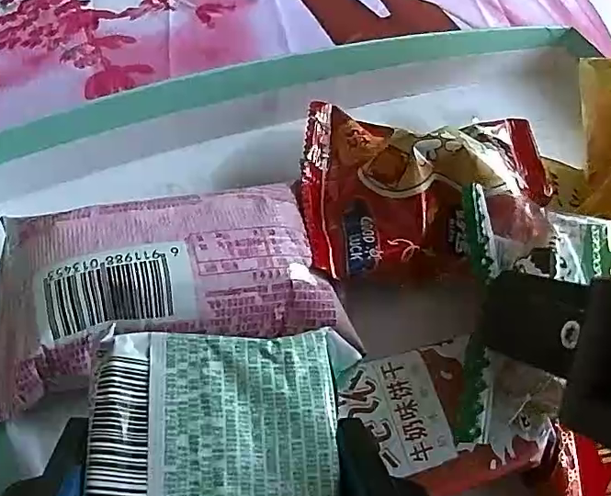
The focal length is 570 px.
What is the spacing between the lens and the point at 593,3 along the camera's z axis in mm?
342

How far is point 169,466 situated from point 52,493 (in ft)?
0.069

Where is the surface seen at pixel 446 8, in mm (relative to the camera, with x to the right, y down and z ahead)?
(84, -135, 294)

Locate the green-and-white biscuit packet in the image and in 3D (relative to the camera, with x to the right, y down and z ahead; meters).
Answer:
[222, 467], at (-0.014, 0.038, 0.093)

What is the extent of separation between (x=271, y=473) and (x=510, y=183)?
0.358 ft

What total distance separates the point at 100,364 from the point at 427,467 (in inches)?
3.11

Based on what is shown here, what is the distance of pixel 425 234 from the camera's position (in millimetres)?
162

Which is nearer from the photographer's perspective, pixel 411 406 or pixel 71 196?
pixel 411 406

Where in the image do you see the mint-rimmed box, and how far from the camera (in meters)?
[121, 108], 0.181 meters

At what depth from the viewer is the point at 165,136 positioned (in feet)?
0.645

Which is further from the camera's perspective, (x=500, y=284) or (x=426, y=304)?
(x=426, y=304)

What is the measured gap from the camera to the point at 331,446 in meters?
0.100

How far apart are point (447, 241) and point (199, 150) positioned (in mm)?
96

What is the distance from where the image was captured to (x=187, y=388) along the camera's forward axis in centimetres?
9.9

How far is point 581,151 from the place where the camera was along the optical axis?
0.787 feet

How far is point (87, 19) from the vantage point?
0.805ft

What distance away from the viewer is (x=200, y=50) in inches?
9.42

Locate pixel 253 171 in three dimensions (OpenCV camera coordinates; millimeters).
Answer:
(-18, -28, 201)

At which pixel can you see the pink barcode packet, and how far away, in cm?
(158, 292), 13.2 cm

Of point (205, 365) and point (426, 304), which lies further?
point (426, 304)
